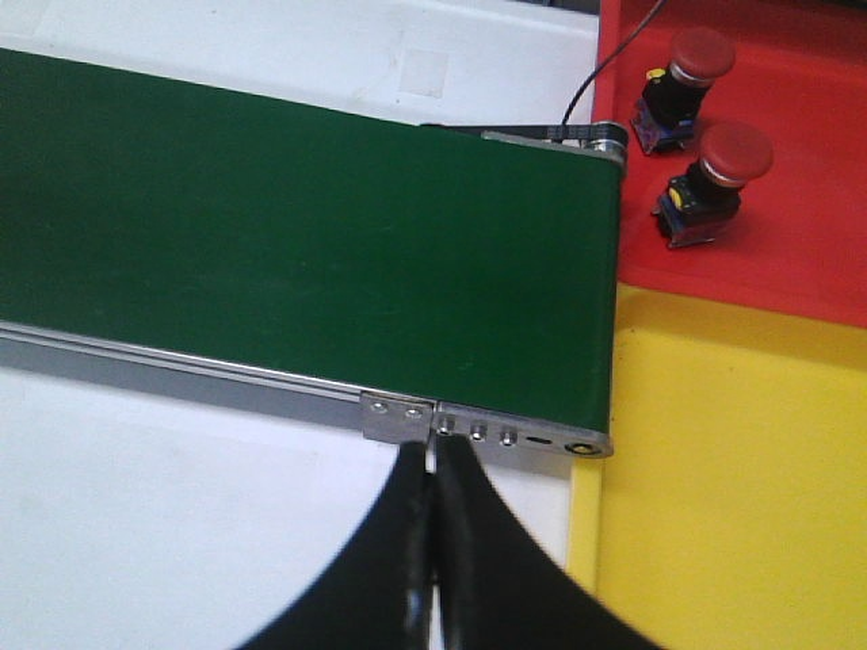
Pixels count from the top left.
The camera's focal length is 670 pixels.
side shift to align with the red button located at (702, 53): 152 millimetres right
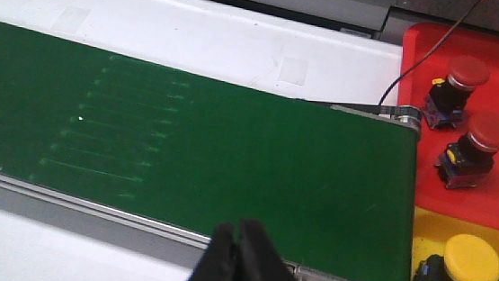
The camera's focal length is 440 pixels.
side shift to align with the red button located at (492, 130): 210 millimetres right
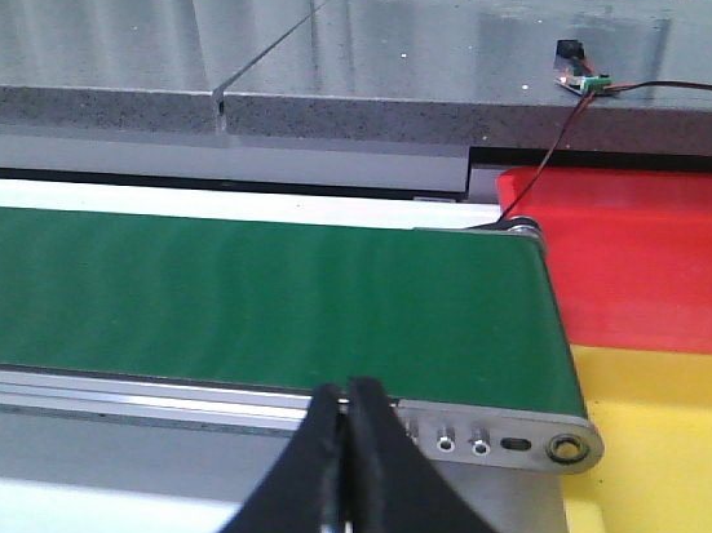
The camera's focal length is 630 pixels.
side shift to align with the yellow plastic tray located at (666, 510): 143 millimetres right
